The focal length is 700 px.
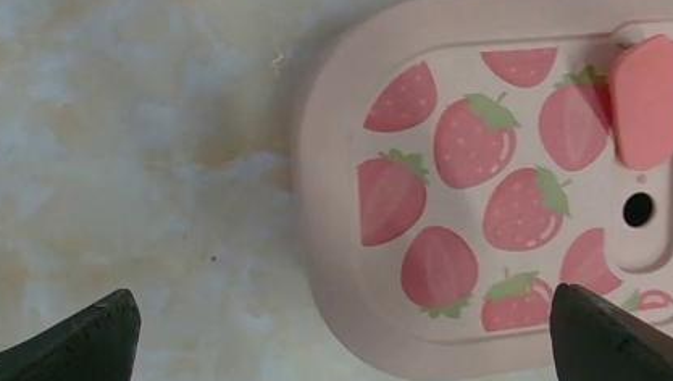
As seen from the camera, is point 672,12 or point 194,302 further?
point 194,302

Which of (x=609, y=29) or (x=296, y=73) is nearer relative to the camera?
(x=609, y=29)

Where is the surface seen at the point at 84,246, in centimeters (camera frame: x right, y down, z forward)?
(-7.8, 1.7, 21.8)

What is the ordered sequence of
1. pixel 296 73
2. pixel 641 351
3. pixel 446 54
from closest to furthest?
1. pixel 641 351
2. pixel 446 54
3. pixel 296 73

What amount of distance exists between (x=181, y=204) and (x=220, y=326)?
0.141ft

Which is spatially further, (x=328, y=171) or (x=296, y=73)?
(x=296, y=73)

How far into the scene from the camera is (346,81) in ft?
0.56

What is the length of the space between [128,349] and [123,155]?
8.9 centimetres

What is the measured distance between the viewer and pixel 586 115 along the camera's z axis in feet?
0.60

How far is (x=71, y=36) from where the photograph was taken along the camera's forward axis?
0.21 metres

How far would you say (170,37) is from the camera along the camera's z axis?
210mm

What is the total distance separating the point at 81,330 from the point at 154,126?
0.11 meters

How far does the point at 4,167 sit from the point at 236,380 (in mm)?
100

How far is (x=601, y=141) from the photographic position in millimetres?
184

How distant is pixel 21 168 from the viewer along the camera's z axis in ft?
0.69

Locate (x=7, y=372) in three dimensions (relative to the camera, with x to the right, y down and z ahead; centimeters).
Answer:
(-4.6, 2.6, 9.7)

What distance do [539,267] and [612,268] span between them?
22 millimetres

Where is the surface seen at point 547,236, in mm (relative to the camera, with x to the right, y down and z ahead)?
(57, 12, 187)

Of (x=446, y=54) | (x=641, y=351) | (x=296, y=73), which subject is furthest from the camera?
(x=296, y=73)

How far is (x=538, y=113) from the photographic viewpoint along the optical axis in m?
0.18

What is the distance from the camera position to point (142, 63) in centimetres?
21.0

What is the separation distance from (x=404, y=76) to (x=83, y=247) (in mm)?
115

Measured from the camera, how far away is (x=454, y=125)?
0.18m
